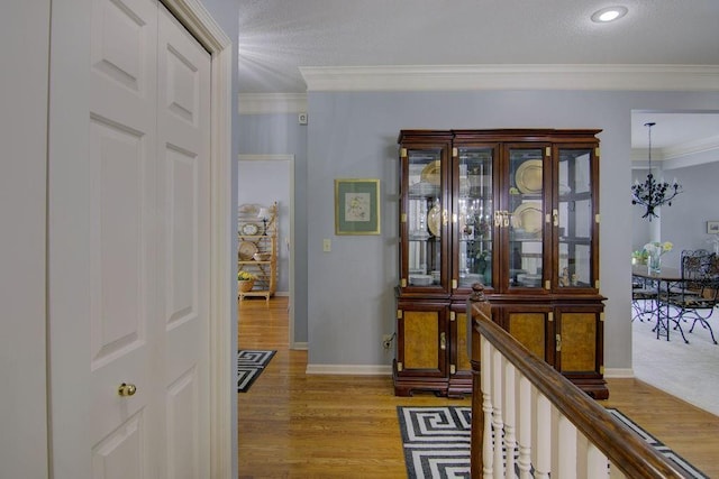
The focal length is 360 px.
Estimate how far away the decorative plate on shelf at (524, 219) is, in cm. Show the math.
Edge pixels: (528, 200), (528, 233)
Real span ≈ 26.7 cm
Span in pixels = 233 − 200 = 33 px
Distance = focal length × real span ÷ span in pixels = 360 × 26.7 ÷ 33 = 291.3 cm
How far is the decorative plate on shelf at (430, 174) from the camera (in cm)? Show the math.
Edge pixels: (433, 159), (433, 185)
Real span ≈ 21.0 cm
Span in pixels = 185 − 159 = 26 px
Distance = focal length × real span ÷ span in pixels = 360 × 21.0 ÷ 26 = 290.8 cm
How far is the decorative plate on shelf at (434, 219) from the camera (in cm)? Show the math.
Edge pixels: (436, 201), (436, 237)
Real span ≈ 29.5 cm
Span in pixels = 237 − 201 = 36 px
Distance = focal length × real span ÷ span in pixels = 360 × 29.5 ÷ 36 = 295.0 cm
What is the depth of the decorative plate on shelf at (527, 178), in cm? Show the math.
Edge pixels: (529, 159), (528, 193)
Real span ≈ 27.8 cm
Span in pixels = √((529 − 528)² + (193 − 159)²) = 34 px
Distance = focal length × real span ÷ span in pixels = 360 × 27.8 ÷ 34 = 294.4 cm
